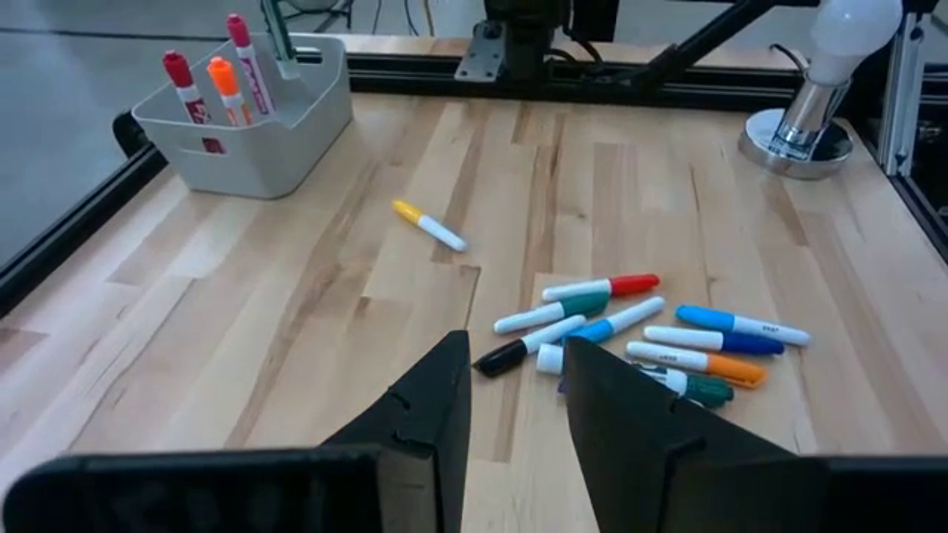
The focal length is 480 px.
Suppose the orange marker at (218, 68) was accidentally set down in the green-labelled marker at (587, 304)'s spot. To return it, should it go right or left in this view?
left

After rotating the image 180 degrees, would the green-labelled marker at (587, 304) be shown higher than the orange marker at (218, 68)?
yes

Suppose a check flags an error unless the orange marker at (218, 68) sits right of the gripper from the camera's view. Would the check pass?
no

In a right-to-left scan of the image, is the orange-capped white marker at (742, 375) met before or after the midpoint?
before

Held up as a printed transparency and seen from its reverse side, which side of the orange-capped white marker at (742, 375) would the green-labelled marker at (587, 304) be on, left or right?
right

